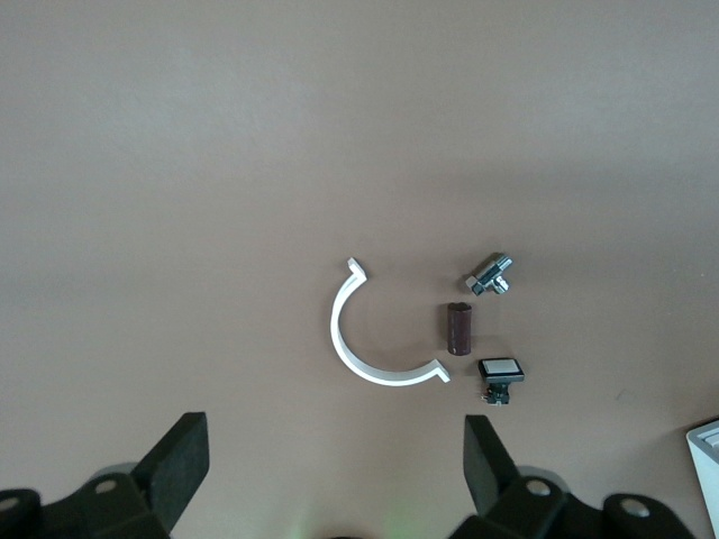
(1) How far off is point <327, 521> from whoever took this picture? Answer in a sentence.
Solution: The picture puts point <327, 521> at a depth of 0.651 metres.
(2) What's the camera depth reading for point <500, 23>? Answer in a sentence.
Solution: Point <500, 23> is at a depth of 0.457 metres.
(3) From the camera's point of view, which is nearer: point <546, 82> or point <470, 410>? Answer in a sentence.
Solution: The nearer to the camera, of point <546, 82> and point <470, 410>, is point <546, 82>.
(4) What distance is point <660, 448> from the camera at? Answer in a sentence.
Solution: From the viewpoint of this photo, point <660, 448> is 0.613 metres away.
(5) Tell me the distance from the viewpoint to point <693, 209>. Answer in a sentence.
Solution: From the lens, point <693, 209> is about 0.514 metres away.
